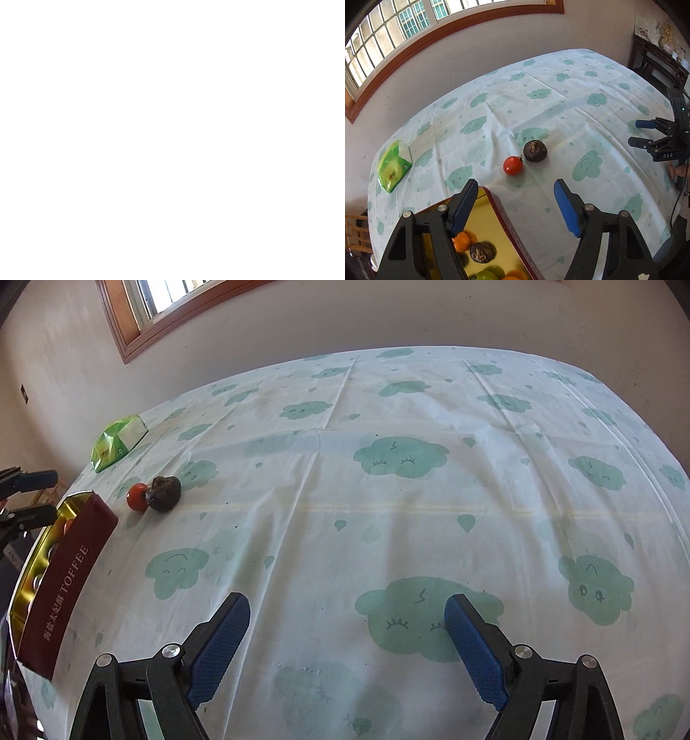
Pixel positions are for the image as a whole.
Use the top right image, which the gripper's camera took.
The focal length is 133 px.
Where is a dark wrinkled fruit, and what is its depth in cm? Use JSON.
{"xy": [534, 150], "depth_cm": 21.0}
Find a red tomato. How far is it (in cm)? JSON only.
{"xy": [513, 165], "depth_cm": 20.3}
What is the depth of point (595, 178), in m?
0.187
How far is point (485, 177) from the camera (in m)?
0.223
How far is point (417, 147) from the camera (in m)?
0.305
